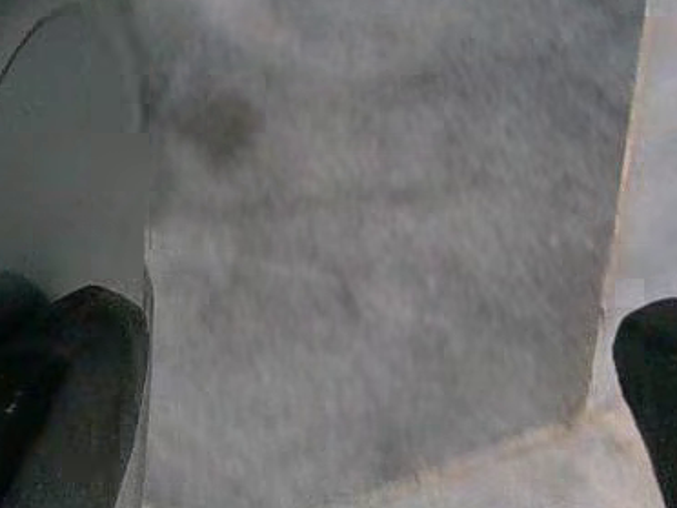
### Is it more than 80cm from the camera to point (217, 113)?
nope

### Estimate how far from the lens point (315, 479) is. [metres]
0.387m

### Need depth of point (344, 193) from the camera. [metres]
0.428m

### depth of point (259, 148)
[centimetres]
43.2cm

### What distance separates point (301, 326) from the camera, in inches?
16.0in

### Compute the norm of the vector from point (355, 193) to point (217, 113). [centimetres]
9.5cm

